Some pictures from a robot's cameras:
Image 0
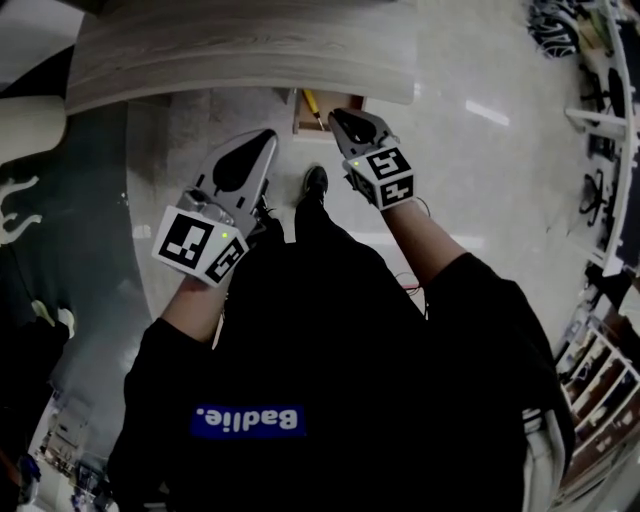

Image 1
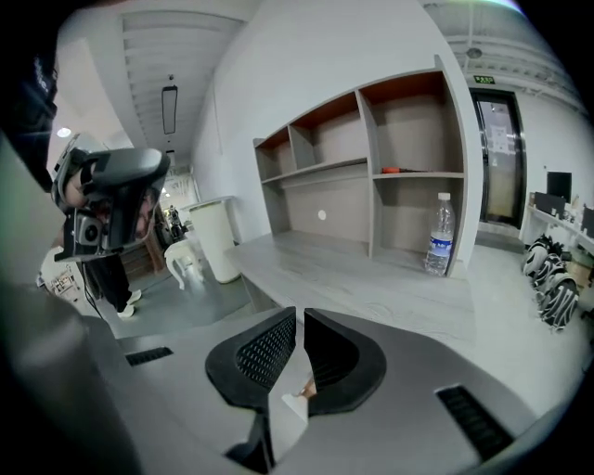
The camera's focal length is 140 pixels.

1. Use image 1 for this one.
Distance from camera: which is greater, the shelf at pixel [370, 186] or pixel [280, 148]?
pixel [280, 148]
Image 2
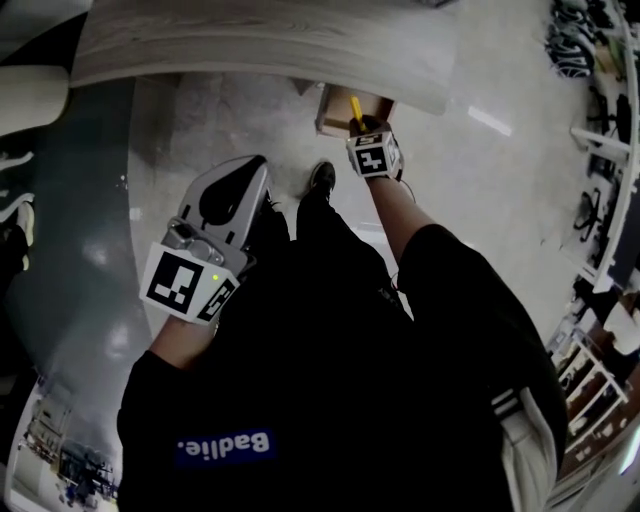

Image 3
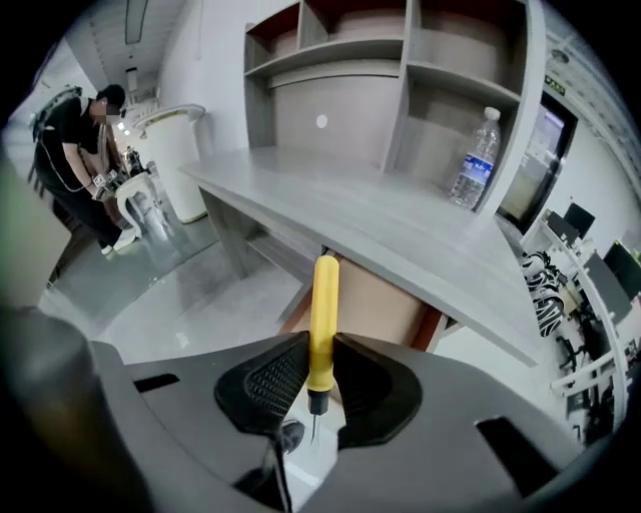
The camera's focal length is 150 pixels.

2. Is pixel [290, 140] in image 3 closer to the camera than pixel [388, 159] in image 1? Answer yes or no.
no
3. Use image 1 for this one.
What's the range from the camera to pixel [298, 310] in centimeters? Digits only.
30.0
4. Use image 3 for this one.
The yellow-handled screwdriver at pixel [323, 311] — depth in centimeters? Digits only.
10.6
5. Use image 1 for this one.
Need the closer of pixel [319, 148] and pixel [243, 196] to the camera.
pixel [319, 148]
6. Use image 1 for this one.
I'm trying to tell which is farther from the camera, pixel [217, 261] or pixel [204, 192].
pixel [204, 192]
